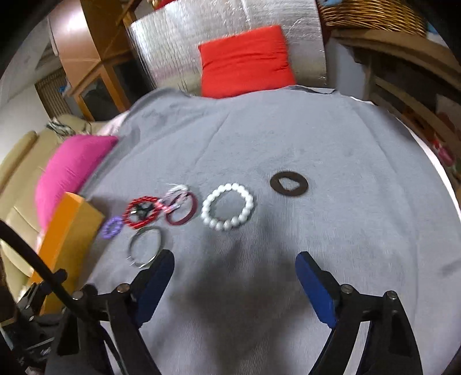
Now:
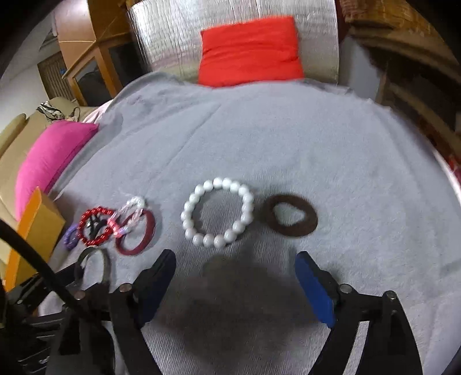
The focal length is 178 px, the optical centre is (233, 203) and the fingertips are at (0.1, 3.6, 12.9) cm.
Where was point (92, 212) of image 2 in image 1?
[139, 201]
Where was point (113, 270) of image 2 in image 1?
[166, 239]
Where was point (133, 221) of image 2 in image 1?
[181, 199]
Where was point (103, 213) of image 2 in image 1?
[148, 201]
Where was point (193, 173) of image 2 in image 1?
[220, 166]
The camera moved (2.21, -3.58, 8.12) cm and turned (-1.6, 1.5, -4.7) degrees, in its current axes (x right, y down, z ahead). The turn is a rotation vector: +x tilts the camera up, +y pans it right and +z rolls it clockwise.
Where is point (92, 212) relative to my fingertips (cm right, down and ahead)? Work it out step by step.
In image 1: (139, 201)
Lens distortion: too large to triangulate
Estimated depth ≈ 17.6 cm
Right of the camera ≈ -18.1 cm
Down from the camera ≈ 1.1 cm
From the fingertips = (right, down, depth) − fingertips = (-18.1, 1.1, 17.6) − (0.1, 3.6, 12.9) = (-18.2, -2.5, 4.7) cm
Between the fingers? no
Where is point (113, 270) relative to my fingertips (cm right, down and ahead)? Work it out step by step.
In image 1: (166, 239)
Lens distortion: too large to triangulate
Estimated depth ≈ 14.1 cm
Right of the camera ≈ -12.2 cm
Down from the camera ≈ 6.7 cm
From the fingertips = (right, down, depth) − fingertips = (-12.2, 6.7, 14.1) − (0.1, 3.6, 12.9) = (-12.3, 3.1, 1.2) cm
Between the fingers? no
